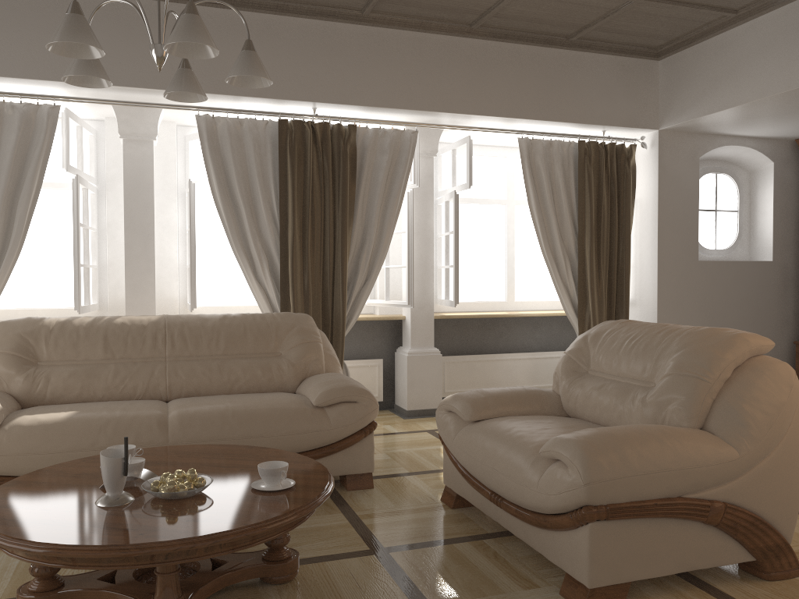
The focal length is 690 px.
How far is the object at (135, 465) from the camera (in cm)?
240.7
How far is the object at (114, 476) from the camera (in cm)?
222.1
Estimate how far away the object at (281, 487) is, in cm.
237.1
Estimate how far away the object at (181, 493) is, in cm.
229.3
